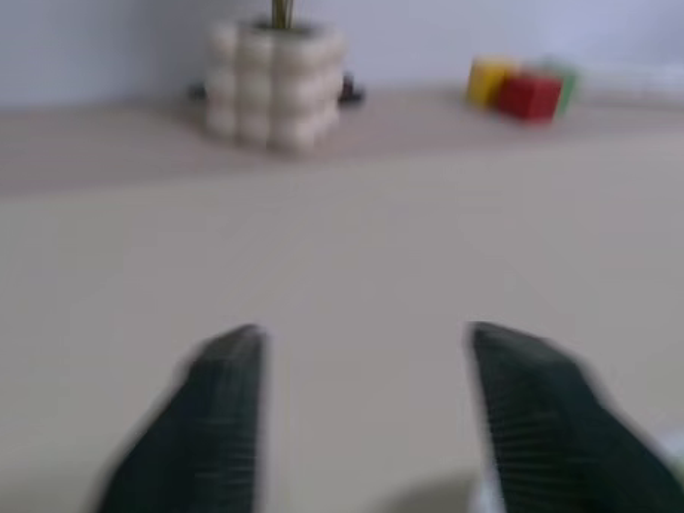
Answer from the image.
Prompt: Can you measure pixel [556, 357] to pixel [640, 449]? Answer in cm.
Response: 1.8 centimetres

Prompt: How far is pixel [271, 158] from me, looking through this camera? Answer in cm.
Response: 43.2 centimetres

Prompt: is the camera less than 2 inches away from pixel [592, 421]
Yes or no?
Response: No

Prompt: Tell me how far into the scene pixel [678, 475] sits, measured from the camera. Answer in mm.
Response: 67 millimetres

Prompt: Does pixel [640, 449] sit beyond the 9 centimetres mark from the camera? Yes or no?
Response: No

